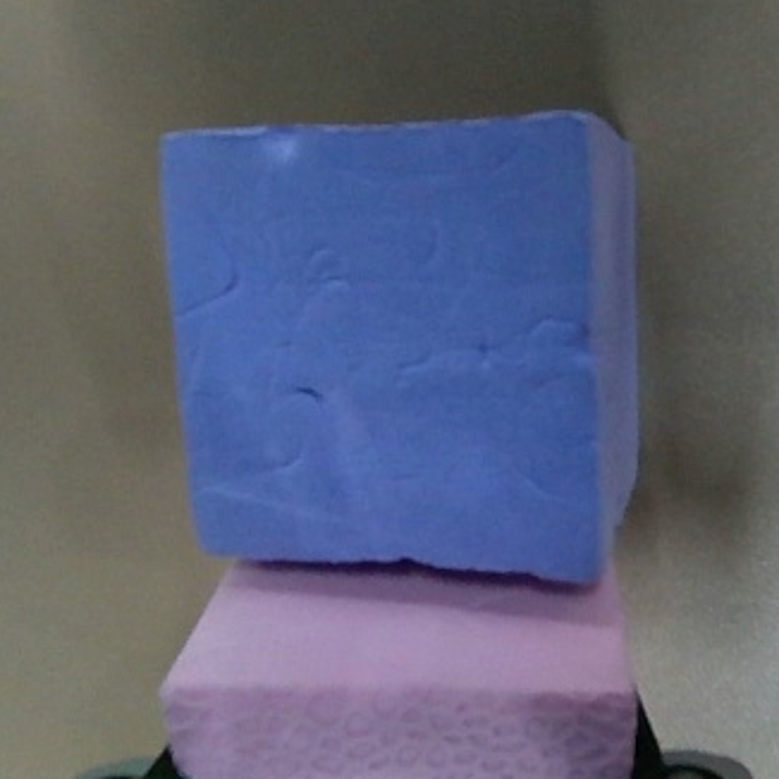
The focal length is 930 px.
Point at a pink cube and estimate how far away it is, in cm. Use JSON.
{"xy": [407, 765], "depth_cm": 11.4}
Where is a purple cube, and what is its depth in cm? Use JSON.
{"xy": [402, 345], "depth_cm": 11.7}
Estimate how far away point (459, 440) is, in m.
0.118
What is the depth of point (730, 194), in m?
0.164
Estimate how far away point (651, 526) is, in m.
0.175
